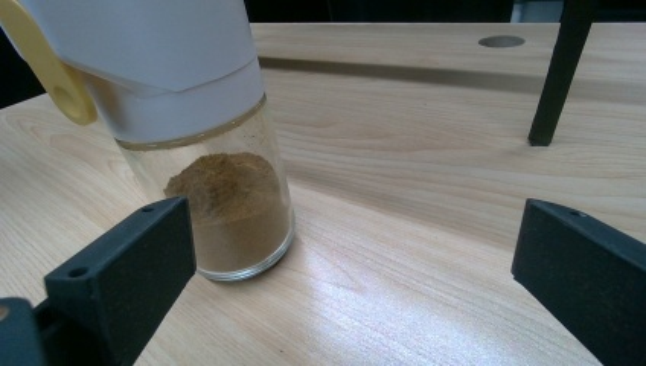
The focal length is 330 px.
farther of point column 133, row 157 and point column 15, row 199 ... point column 15, row 199
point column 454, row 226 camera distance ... 17 centimeters
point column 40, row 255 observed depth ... 18 centimeters
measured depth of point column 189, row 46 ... 9 centimeters
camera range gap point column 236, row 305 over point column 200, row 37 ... 5 centimeters
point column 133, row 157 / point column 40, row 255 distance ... 13 centimeters
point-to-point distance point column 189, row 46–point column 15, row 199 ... 24 centimeters
